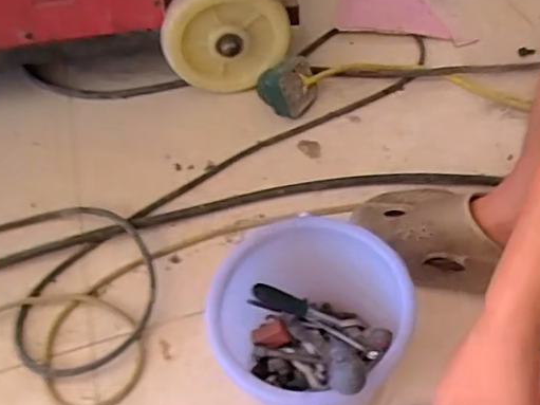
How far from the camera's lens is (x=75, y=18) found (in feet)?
2.905

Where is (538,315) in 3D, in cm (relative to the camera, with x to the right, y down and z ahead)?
(15.6, 6.6, 34.7)

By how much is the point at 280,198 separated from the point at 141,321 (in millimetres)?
244

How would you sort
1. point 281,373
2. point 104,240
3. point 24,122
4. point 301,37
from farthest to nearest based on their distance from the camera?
point 301,37
point 24,122
point 104,240
point 281,373

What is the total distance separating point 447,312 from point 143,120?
52.6 cm

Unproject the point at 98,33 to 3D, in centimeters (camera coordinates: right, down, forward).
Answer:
(-25.5, -25.3, 91.3)

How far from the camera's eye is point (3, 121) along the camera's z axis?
3.066 feet

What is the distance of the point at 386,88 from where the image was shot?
3.180 feet

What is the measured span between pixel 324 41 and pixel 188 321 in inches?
21.38

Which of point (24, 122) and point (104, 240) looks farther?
point (24, 122)

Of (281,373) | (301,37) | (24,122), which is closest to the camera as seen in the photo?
(281,373)

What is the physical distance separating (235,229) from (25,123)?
367mm

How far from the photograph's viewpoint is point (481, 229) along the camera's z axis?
2.222 feet

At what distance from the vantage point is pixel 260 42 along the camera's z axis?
0.919m

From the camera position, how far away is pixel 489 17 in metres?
1.030

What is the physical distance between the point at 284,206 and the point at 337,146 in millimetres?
135

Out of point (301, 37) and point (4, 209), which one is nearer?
point (4, 209)

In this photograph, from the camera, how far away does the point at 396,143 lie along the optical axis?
896mm

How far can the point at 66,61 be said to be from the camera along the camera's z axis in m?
0.985

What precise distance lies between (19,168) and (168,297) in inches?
12.38

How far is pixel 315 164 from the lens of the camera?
2.890 ft

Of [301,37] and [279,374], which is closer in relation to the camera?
[279,374]

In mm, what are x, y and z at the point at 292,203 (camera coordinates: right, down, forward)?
(31, 1, 843)
